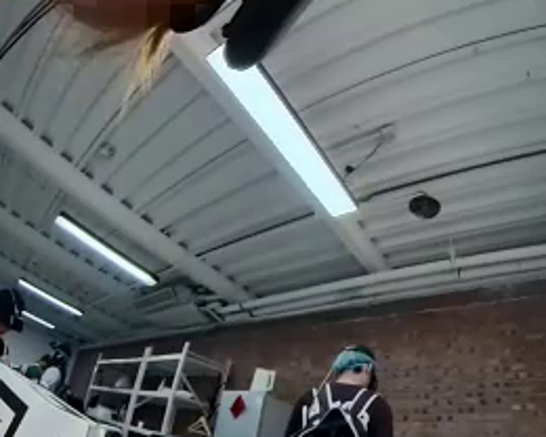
pixel of the backpack - [339, 414]
pixel [513, 164] z distance from camera - 1.76 m
pixel [538, 309] distance from viewpoint - 1.75 m
